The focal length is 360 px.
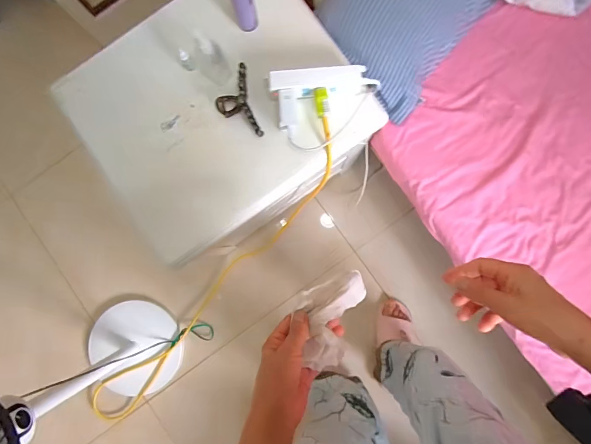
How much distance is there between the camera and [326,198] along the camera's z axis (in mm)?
1061

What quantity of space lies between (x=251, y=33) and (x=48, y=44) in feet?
3.007

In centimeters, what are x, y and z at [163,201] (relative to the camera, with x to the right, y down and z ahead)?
(-23.3, -3.6, 63.7)

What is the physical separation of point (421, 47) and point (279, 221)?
585 millimetres

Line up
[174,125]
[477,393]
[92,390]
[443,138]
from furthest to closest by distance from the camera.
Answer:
1. [92,390]
2. [443,138]
3. [174,125]
4. [477,393]

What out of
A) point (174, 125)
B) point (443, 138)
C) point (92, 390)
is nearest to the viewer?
point (174, 125)

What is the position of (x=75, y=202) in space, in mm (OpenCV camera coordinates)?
(-640, -57, 1050)

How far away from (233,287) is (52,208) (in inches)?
23.68

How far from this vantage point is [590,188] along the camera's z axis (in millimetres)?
720

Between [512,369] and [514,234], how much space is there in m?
0.646

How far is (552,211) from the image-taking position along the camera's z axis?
72.9cm

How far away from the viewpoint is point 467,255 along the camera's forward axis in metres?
0.733

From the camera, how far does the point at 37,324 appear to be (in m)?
1.002

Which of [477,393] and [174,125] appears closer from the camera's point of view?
[477,393]

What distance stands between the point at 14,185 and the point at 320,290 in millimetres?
1078

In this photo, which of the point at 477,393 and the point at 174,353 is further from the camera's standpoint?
the point at 174,353

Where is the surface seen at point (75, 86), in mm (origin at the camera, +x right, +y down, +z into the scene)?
(-364, -224, 600)

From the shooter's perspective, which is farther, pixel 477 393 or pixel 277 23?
pixel 277 23

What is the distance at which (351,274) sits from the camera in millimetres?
455

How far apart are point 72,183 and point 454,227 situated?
40.92 inches

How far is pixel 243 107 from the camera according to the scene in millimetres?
600

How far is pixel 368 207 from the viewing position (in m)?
1.058

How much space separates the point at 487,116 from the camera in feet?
2.383
